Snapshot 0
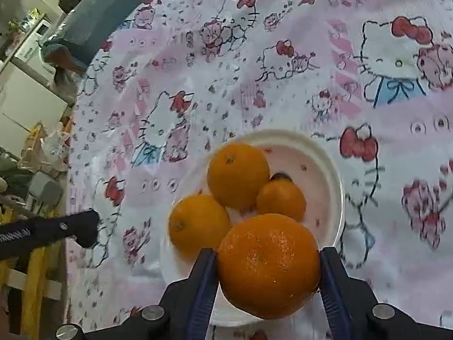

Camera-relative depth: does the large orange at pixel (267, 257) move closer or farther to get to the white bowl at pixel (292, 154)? farther
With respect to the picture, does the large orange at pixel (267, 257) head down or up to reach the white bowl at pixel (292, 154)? up
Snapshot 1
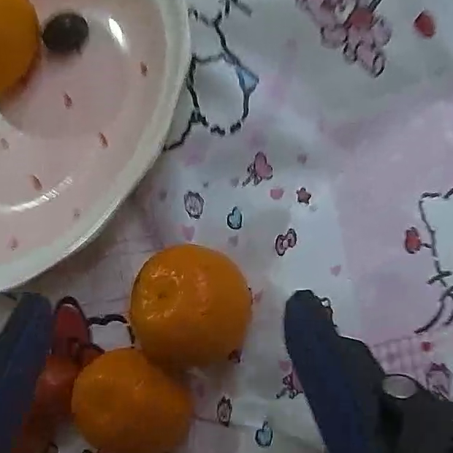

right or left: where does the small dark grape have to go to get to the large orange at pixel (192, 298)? right
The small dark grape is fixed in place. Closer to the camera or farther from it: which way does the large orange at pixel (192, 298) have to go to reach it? farther
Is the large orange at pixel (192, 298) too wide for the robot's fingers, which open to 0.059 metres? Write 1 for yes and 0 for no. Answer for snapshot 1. 0
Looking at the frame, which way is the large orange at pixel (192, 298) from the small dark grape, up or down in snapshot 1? down
